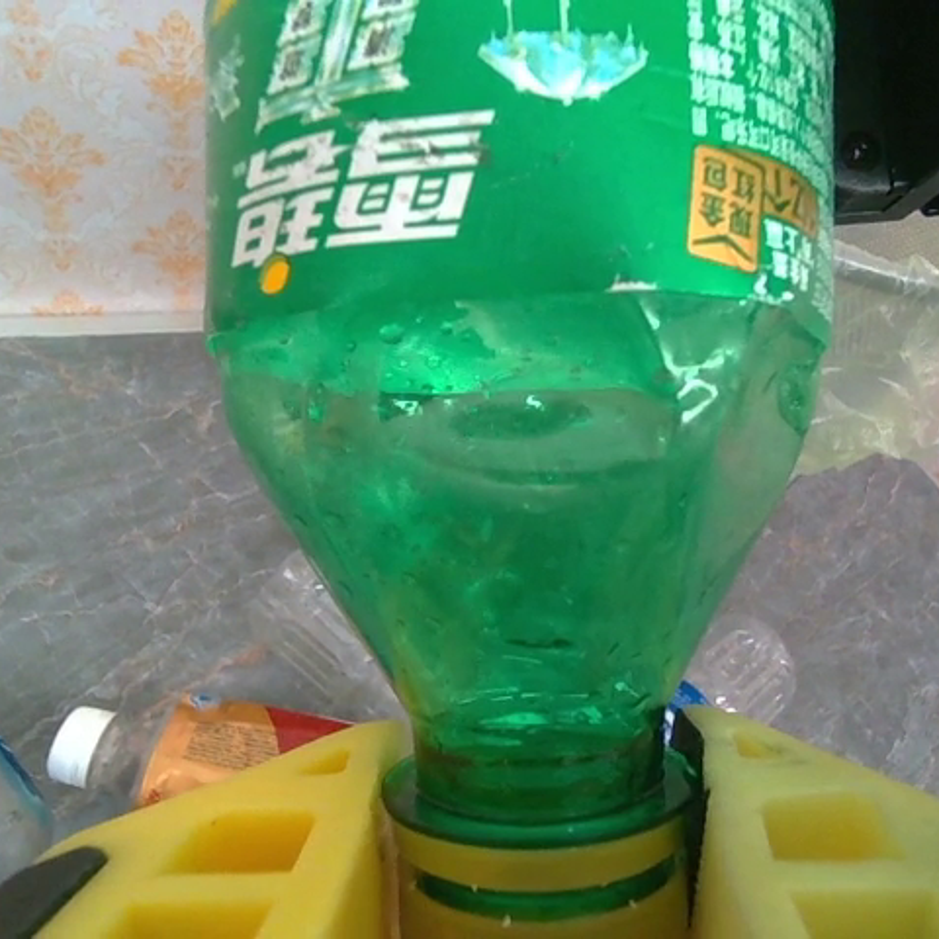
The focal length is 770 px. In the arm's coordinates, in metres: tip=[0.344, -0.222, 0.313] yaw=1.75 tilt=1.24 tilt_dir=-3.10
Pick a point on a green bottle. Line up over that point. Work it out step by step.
Green bottle: pixel (521, 304)
Going straight down, the gripper lands at: (550, 756)
Gap right in the image ≈ -0.022 m
Gap up in the image ≈ 0.011 m
Image right, in the arm's axes = (cos(yaw), sin(yaw)) = (cos(1.75), sin(1.75)) = (-0.178, 0.984)
Image up, in the arm's axes = (-sin(yaw), cos(yaw)) = (-0.984, -0.178)
Move = gap right × image right + gap up × image up = -0.022 × (-0.178, 0.984) + 0.011 × (-0.984, -0.178) = (-0.007, -0.024) m
Target = tip + move = (0.344, -0.222) + (-0.007, -0.024) = (0.337, -0.246) m
Distance to move = √((-0.007)² + (-0.024)²) = 0.025 m
Already lined up (within 0.02 m)? 0.025 ≥ 0.02, so no
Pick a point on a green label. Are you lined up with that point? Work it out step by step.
Green label: pixel (417, 151)
Going straight down, the gripper lands at: (550, 756)
Gap right in the image ≈ -0.032 m
Gap up in the image ≈ 0.020 m
Image right, in the arm's axes = (cos(yaw), sin(yaw)) = (cos(1.75), sin(1.75)) = (-0.178, 0.984)
Image up, in the arm's axes = (-sin(yaw), cos(yaw)) = (-0.984, -0.178)
Move = gap right × image right + gap up × image up = -0.032 × (-0.178, 0.984) + 0.020 × (-0.984, -0.178) = (-0.014, -0.035) m
Target = tip + move = (0.344, -0.222) + (-0.014, -0.035) = (0.330, -0.257) m
Distance to move = √((-0.014)² + (-0.035)²) = 0.038 m
Lined up (within 0.02 m)? 0.038 ≥ 0.02, so no
